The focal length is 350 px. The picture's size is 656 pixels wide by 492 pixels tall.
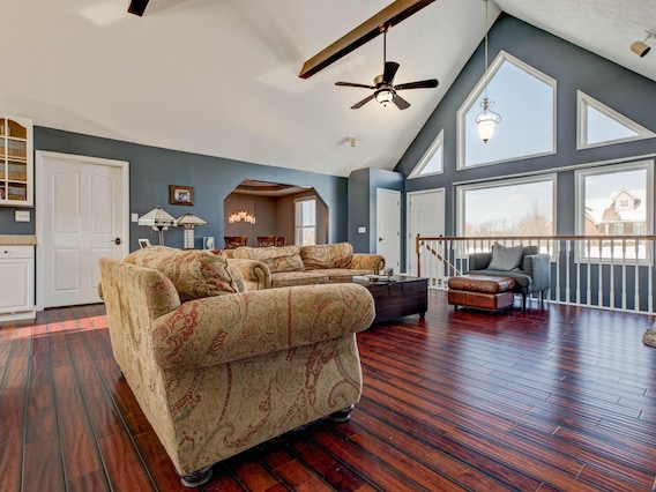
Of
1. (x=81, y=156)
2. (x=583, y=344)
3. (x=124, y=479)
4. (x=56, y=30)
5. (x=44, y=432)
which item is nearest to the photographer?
(x=124, y=479)

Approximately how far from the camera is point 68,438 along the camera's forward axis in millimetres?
1725

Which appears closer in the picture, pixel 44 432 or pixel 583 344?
pixel 44 432

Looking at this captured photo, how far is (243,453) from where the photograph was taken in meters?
1.57

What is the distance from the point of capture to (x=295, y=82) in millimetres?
5466

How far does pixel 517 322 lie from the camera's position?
393cm

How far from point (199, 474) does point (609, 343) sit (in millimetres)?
3456

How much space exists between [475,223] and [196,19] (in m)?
5.72

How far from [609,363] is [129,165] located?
6305mm

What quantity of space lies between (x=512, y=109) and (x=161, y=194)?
20.8ft

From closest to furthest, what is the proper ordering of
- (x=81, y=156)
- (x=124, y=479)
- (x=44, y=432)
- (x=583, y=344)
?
(x=124, y=479), (x=44, y=432), (x=583, y=344), (x=81, y=156)

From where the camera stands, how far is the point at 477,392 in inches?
83.9

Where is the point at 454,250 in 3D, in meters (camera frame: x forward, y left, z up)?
(6.35, -2.33, -0.07)

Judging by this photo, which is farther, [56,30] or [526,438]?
[56,30]

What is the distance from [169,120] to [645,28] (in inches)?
237

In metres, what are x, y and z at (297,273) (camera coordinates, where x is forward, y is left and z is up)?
(4.63, 0.40, -0.36)

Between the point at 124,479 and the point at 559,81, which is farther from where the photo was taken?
the point at 559,81

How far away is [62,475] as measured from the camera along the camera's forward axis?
1450 millimetres

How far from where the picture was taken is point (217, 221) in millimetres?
6422

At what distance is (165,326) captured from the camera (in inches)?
48.6

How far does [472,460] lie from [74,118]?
5.90 m

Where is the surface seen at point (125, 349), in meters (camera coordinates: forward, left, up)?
(2.07, 1.17, -0.60)

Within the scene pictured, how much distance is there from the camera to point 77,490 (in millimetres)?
1355
